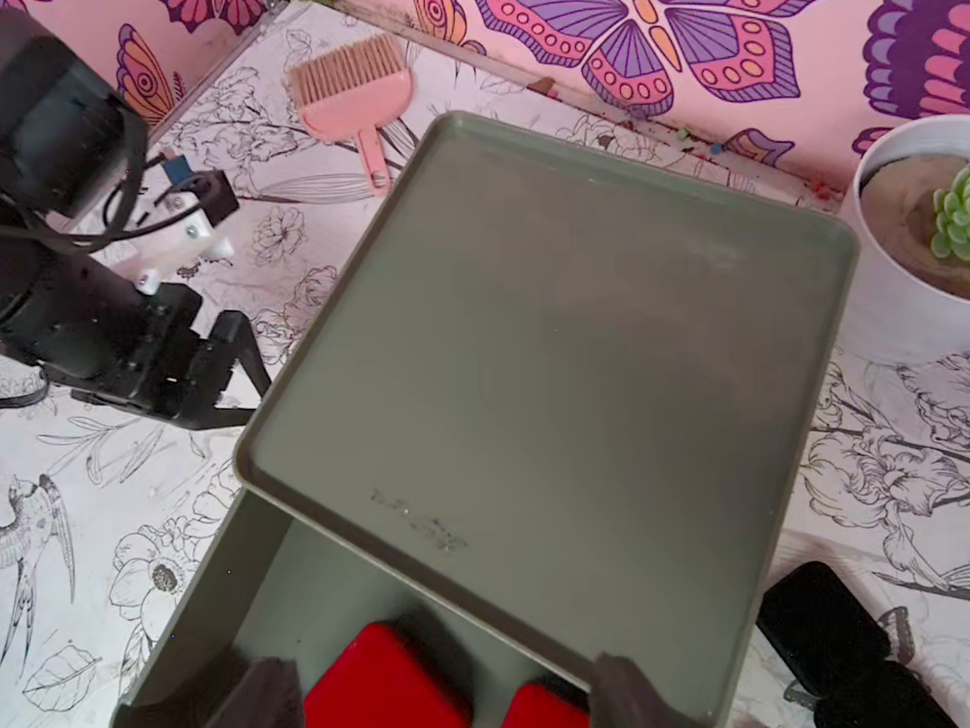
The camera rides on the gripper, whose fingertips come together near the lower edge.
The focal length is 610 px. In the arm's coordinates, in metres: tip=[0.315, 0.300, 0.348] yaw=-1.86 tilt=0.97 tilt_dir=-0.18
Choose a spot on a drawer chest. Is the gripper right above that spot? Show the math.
Drawer chest: at (550, 343)
Where the gripper would land: (511, 701)
Offset right in the picture ~ 0.024 m
Offset up in the picture ~ 0.125 m
Picture right, in the arm's axes = (cos(yaw), sin(yaw)) = (cos(-1.86), sin(-1.86)) = (-0.285, -0.958)
Picture up, in the arm's axes = (-sin(yaw), cos(yaw)) = (0.958, -0.285)
Move = offset right * picture right + offset up * picture up = 0.024 * (-0.285, -0.958) + 0.125 * (0.958, -0.285) = (0.113, -0.059) m
Target = tip + move = (0.315, 0.300) + (0.113, -0.059) = (0.428, 0.241) m
Distance to move = sqrt(0.113**2 + (-0.059)**2) = 0.127 m
Lined up (within 0.02 m)? 0.127 >= 0.02, so no
